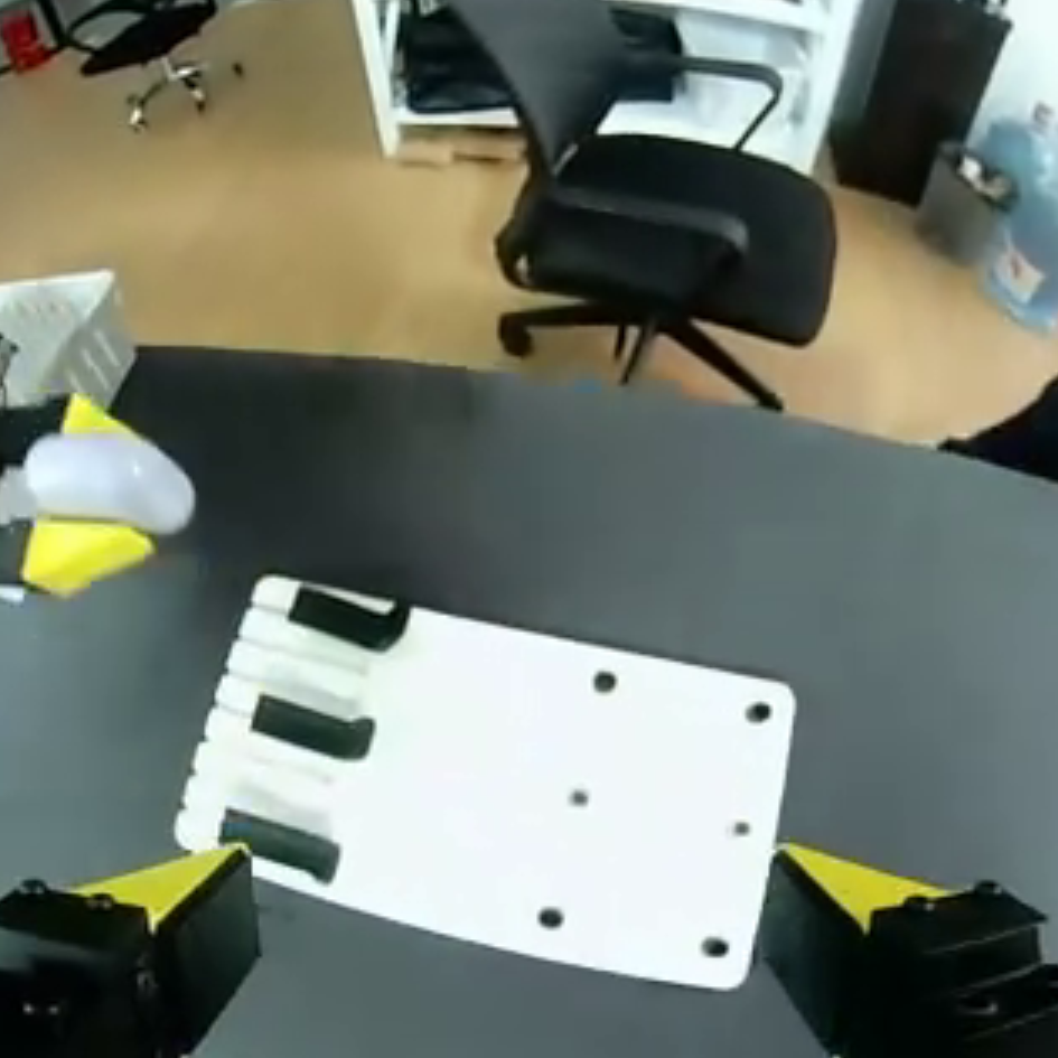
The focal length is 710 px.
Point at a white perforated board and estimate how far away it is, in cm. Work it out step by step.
Position in the image: (555, 801)
Endpoints: (454, 936), (518, 634)
Span in the image = sqrt((518 - 454)^2 + (936 - 634)^2) = 309 px
Physical span ≈ 15.6 cm
Depth = focal length * physical span / span in the image = 710 * 15.6 / 309 = 35.8 cm
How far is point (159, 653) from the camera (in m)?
0.375
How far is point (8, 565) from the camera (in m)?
0.188
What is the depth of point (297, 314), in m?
1.486
